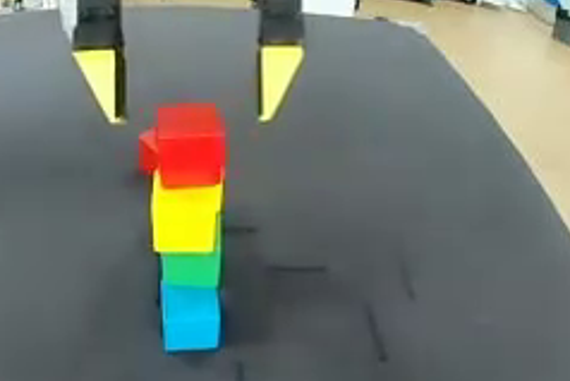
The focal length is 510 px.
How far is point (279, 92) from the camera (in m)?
0.231
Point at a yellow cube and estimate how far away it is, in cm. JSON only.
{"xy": [185, 214], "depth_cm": 24.0}
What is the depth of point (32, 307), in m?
0.293
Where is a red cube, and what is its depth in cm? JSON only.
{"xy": [190, 135], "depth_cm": 22.4}
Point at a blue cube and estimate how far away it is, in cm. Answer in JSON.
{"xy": [190, 310], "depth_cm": 26.3}
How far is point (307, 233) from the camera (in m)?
0.359
